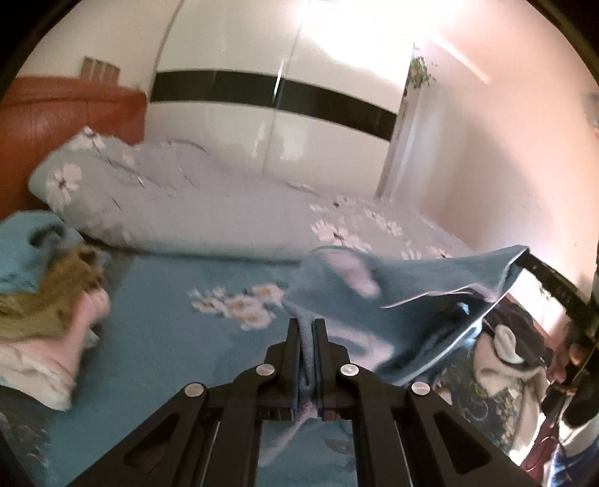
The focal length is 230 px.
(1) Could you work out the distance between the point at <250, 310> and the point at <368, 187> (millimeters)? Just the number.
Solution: 1830
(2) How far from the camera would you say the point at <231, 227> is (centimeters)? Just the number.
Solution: 64.9
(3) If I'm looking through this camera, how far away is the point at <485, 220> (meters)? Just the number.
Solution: 1.791
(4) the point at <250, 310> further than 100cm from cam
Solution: No.
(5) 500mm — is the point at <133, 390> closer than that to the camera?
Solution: Yes.
